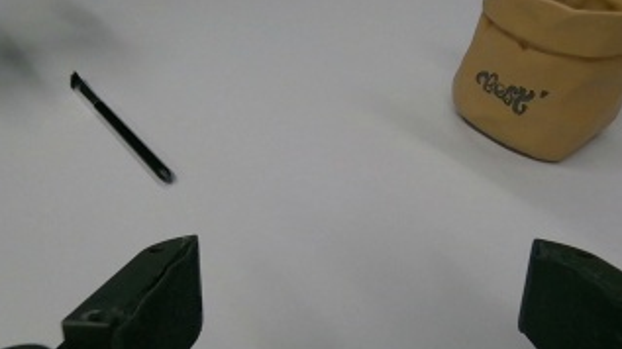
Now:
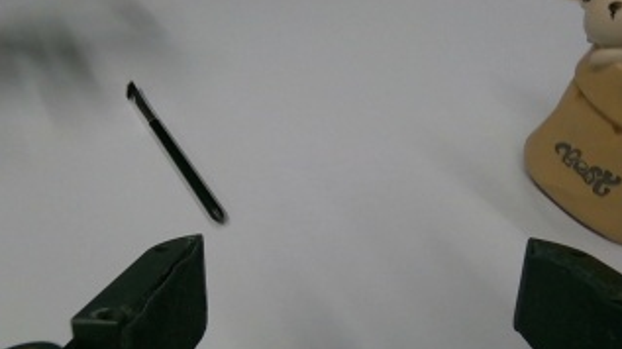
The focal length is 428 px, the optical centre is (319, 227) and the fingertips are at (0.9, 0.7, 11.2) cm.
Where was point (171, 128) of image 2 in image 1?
[116, 108]
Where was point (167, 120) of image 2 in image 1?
[111, 102]
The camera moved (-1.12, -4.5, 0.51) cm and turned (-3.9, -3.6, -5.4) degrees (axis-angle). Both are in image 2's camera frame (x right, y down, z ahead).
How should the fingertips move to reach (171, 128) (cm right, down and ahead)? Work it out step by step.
In image 1: (116, 108)
Lens distortion: small
Corrected for the turn = (116, 108) rotated by (3.9, 3.6, 5.4) degrees = (157, 62)
Disparity in y = 62 - 128 = -66 px
Pixels from centre = 62 - 227 = -165 px
Depth = (focal length * move down - pixels from centre * move ahead) / disparity = (428 * (-4.5) - (-165) * 0.51) / (-66) = (-1926 - (-84.15)) / (-66) = -1841.85 / (-66) = 27.9 cm
Right of the camera = (x - centre x) * depth / focal length = (171 - 319) * 27.9 / 428 = -9.6 cm
Down from the camera = (y - centre y) * depth / focal length = (128 - 227) * 27.9 / 428 = -6.5 cm
From the fingertips = (right, down, depth) - fingertips = (-9.6, -6.5, 27.9) - (0.9, 0.7, 11.2) = (-10.5, -7.2, 16.7) cm
Is that point where the fingertips would close? no
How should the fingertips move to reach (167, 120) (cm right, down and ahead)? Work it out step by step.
In image 1: (111, 102)
Lens distortion: small
Corrected for the turn = (111, 102) rotated by (3.9, 3.6, 5.4) degrees = (153, 56)
Disparity in y = 56 - 120 = -64 px
Pixels from centre = 56 - 227 = -171 px
Depth = (focal length * move down - pixels from centre * move ahead) / disparity = (428 * (-4.5) - (-171) * 0.51) / (-64) = (-1926 - (-87.21)) / (-64) = -1838.79 / (-64) = 28.7 cm
Right of the camera = (x - centre x) * depth / focal length = (167 - 319) * 28.7 / 428 = -10.2 cm
Down from the camera = (y - centre y) * depth / focal length = (120 - 227) * 28.7 / 428 = -7.2 cm
From the fingertips = (right, down, depth) - fingertips = (-10.2, -7.2, 28.7) - (0.9, 0.7, 11.2) = (-11.1, -7.9, 17.5) cm
Is that point where the fingertips would close? no
